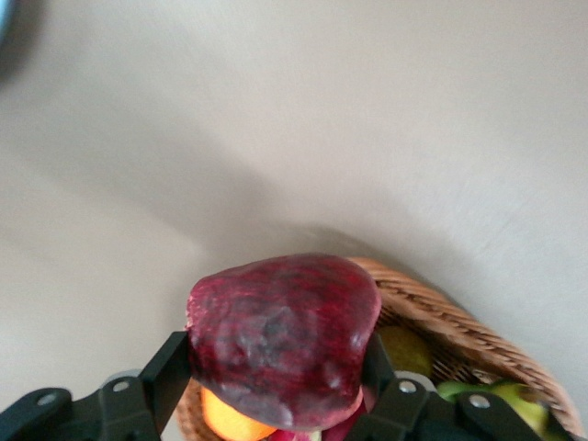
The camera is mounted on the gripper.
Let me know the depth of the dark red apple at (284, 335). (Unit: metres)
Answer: 0.13
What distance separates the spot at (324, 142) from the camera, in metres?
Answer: 0.29
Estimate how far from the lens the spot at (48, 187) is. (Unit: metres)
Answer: 0.31
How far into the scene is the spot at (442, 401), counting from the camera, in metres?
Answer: 0.11
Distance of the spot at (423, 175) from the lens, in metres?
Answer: 0.29
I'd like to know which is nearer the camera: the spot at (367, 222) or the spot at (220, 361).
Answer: spot at (220, 361)
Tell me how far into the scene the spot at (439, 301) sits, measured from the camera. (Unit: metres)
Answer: 0.25
